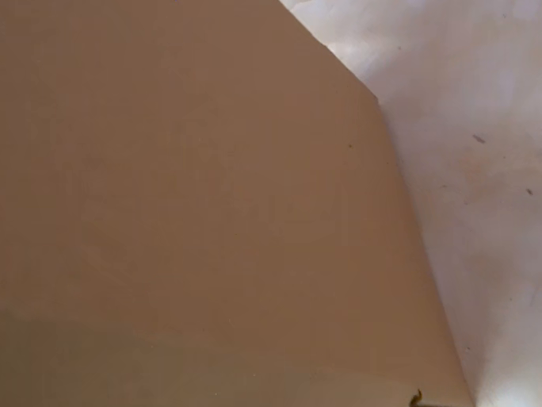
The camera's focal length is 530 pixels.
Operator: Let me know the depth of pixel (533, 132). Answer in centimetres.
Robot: 21.2cm
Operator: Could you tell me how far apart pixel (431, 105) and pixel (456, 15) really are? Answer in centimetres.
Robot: 4.5cm
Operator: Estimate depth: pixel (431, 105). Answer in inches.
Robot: 10.0in
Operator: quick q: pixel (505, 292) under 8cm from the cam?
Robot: no
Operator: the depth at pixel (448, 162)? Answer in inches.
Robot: 9.3in
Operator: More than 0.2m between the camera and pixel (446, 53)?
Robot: yes
